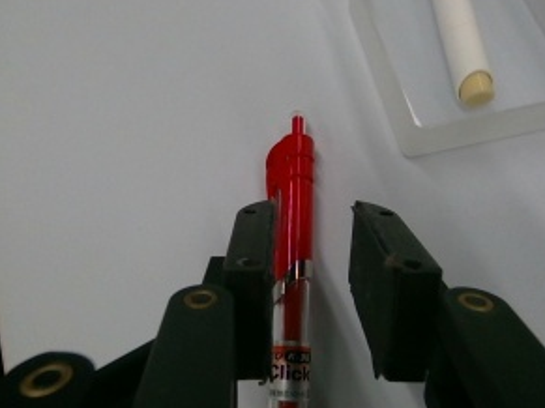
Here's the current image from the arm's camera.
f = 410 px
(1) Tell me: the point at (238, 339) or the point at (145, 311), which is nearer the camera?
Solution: The point at (238, 339).
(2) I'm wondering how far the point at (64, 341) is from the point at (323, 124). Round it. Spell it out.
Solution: Eleven centimetres.
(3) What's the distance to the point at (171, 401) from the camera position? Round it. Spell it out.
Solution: Five centimetres.
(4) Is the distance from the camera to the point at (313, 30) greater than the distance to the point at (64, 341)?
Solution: Yes.
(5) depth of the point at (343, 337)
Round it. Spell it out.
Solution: Twelve centimetres.
